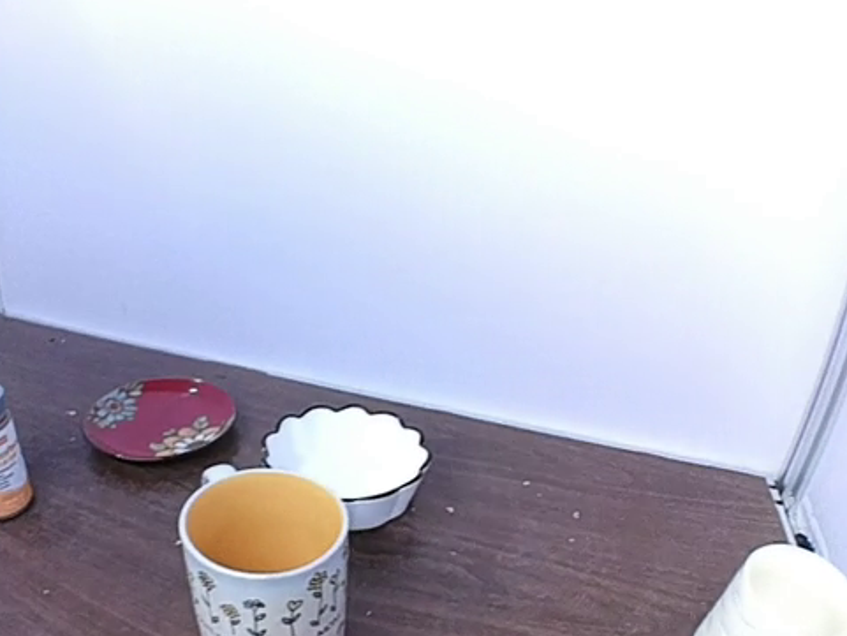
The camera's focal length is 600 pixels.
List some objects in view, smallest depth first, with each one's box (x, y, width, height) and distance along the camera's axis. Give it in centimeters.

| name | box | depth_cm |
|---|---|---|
| small white bowl | [264, 405, 167, 125] | 52.8 |
| red floral plate | [83, 379, 153, 83] | 58.0 |

